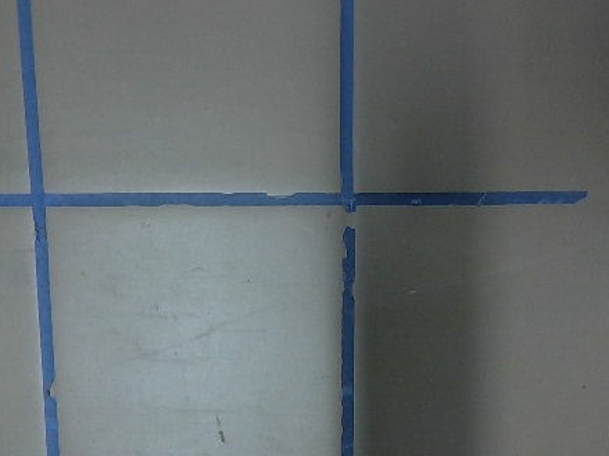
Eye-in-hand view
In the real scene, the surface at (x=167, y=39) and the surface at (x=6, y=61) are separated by 5 in, point to point.
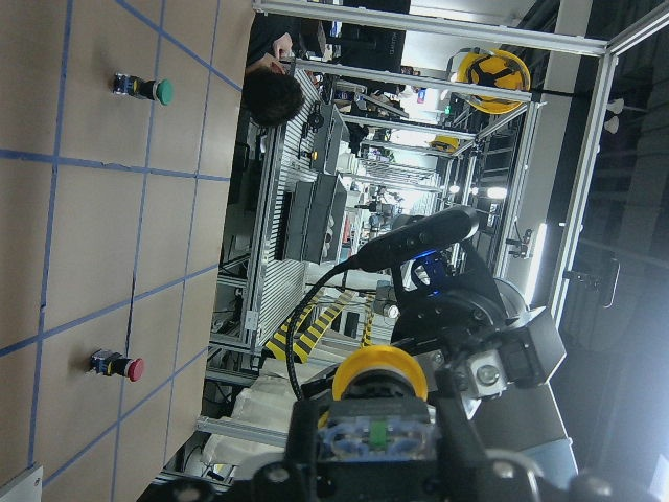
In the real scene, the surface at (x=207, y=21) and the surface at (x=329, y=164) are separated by 57 in, point to point.
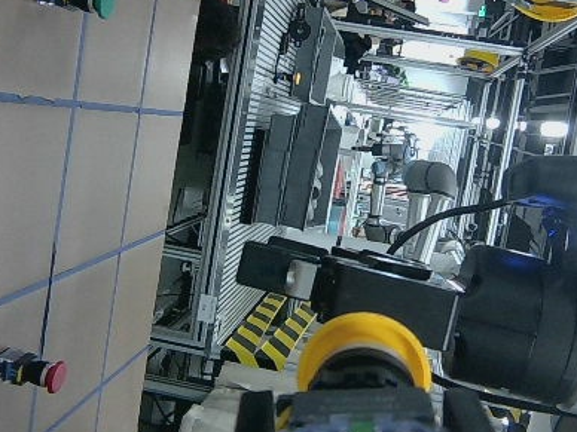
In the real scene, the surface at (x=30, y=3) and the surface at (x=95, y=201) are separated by 13 in, point to point.
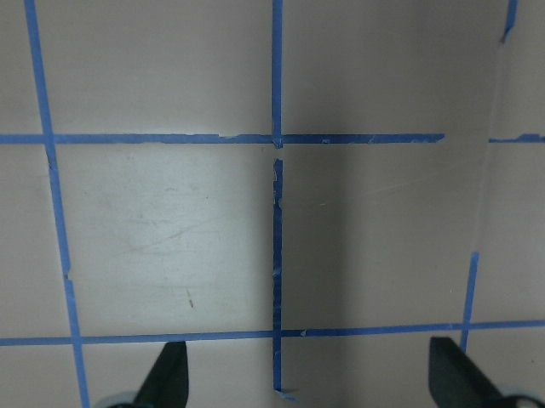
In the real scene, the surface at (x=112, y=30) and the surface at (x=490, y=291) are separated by 21 in, point to point.
